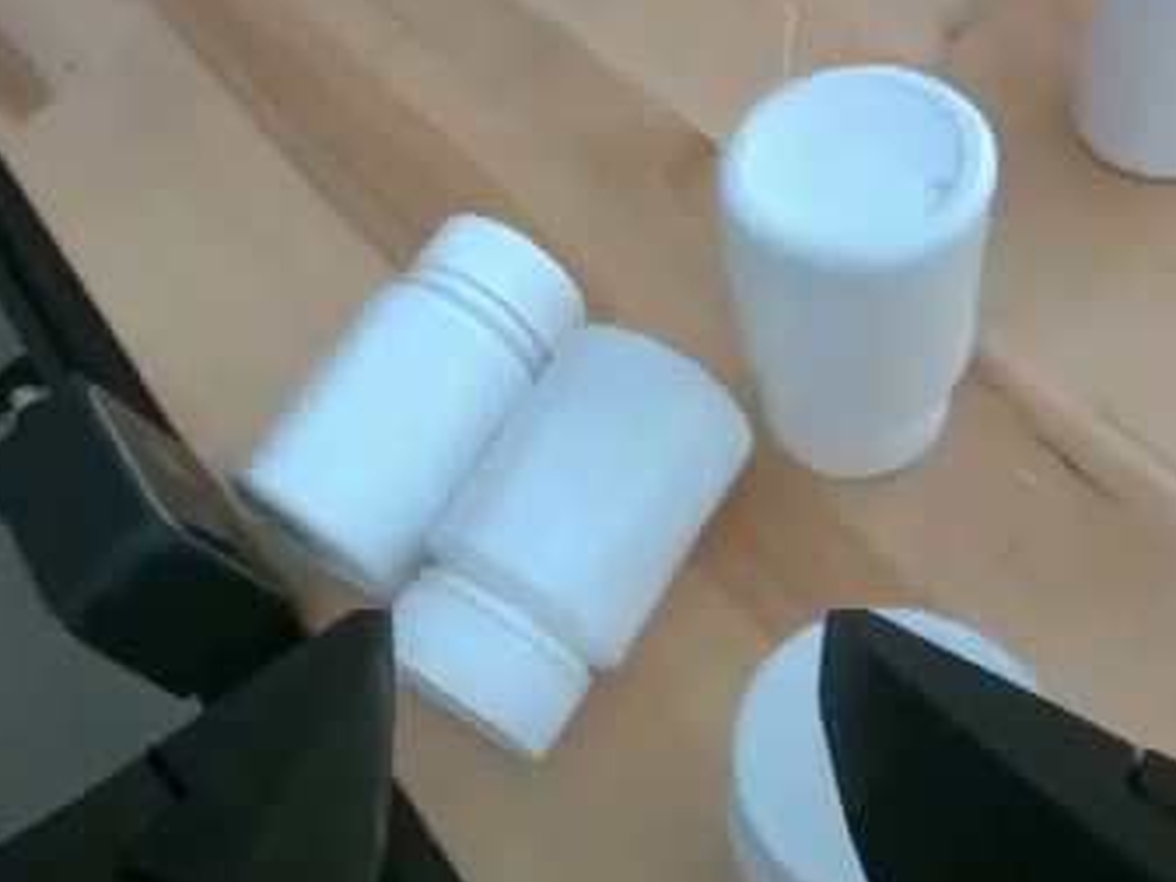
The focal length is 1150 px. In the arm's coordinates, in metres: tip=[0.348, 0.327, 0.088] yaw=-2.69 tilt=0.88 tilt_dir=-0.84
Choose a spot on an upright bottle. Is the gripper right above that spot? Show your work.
Upright bottle: at (789, 778)
Where the gripper would land: (734, 809)
Offset right in the picture ≈ 0.009 m
Offset up in the picture ≈ 0.002 m
Picture right, in the arm's axes = (cos(yaw), sin(yaw)) = (cos(-2.69), sin(-2.69)) = (-0.900, -0.436)
Picture up, in the arm's axes = (-sin(yaw), cos(yaw)) = (0.436, -0.900)
Move = offset right · picture right + offset up · picture up = 0.009 · (-0.900, -0.436) + 0.002 · (0.436, -0.900) = (-0.007, -0.006) m
Target = tip + move = (0.348, 0.327) + (-0.007, -0.006) = (0.341, 0.321) m
Length of the move = √((-0.007)² + (-0.006)²) = 0.009 m
Lined up (within 0.02 m)? 0.009 < 0.02, so yes
